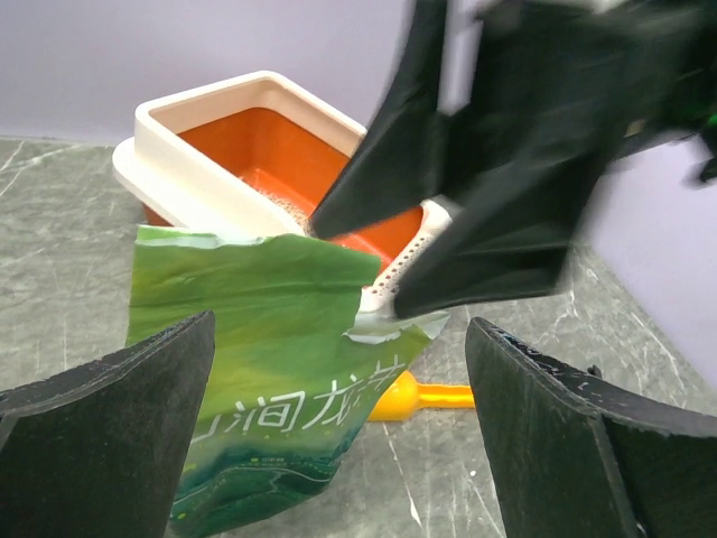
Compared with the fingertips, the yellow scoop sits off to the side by 6.0 cm right.
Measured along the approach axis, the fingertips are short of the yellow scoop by 12.3 cm.
